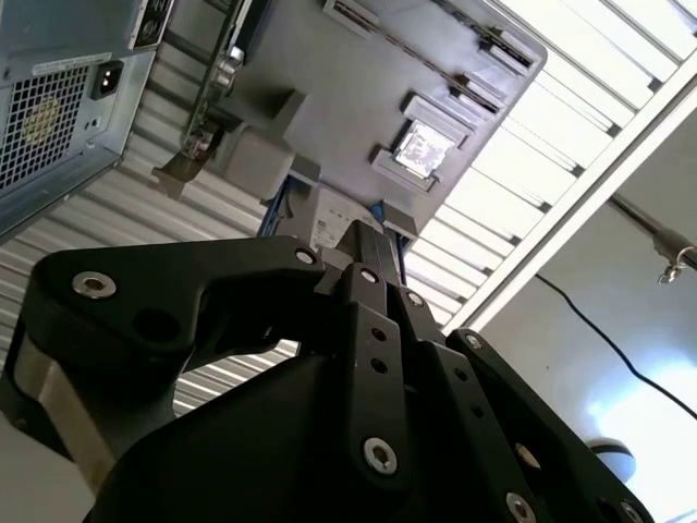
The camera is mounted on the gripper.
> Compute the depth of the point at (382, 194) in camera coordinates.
14.5 inches
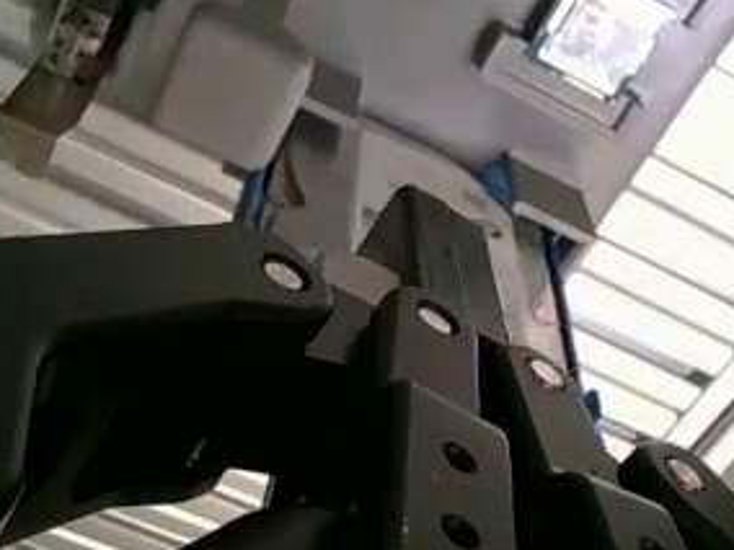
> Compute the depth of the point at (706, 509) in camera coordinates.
4.3 inches
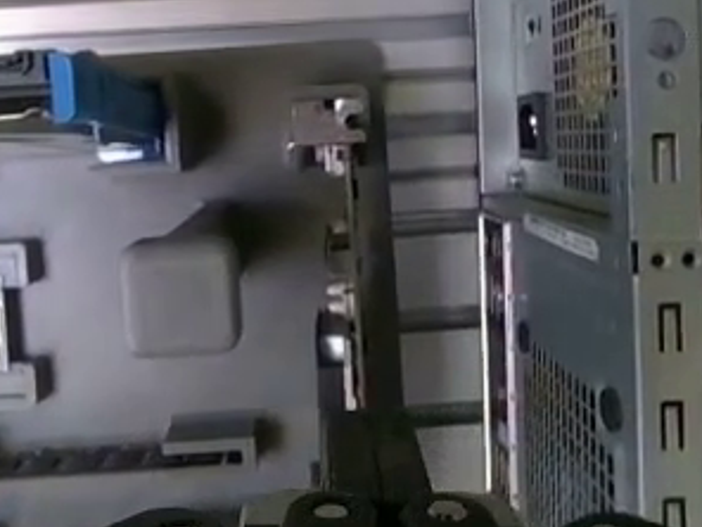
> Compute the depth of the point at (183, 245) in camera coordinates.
9.3 inches
